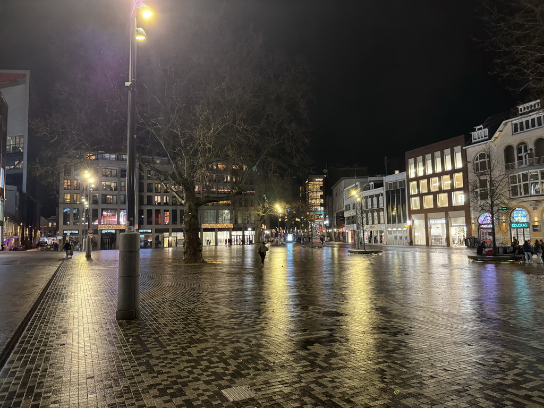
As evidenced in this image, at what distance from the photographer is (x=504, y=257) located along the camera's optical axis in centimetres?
2464

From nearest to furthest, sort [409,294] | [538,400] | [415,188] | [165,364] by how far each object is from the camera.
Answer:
1. [538,400]
2. [165,364]
3. [409,294]
4. [415,188]

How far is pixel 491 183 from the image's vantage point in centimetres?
2808

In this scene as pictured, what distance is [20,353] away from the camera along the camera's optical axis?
612cm

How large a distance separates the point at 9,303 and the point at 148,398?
27.8 ft

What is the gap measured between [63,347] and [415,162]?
65877mm

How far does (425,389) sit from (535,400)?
1.11 m

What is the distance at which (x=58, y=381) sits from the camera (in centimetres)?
484

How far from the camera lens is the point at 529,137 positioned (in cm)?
4534

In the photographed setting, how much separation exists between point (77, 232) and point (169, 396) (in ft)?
260

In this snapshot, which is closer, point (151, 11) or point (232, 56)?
point (151, 11)

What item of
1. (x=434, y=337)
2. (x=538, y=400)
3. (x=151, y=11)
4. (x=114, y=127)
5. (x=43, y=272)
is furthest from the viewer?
(x=114, y=127)

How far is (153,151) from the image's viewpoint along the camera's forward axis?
1030 inches

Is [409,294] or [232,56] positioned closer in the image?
[409,294]

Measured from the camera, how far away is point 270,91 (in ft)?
76.7

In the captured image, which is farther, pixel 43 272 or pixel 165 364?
pixel 43 272

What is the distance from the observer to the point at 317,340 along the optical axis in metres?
6.58

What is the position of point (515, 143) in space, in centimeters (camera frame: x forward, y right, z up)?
(4712, 3049, 763)

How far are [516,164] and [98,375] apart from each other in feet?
175

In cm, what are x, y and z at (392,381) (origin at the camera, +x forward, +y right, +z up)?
(469, 151, -221)

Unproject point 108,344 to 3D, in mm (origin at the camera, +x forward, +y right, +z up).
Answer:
(6469, -2822, -2420)

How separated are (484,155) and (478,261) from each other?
1292 inches

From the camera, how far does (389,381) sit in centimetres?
468
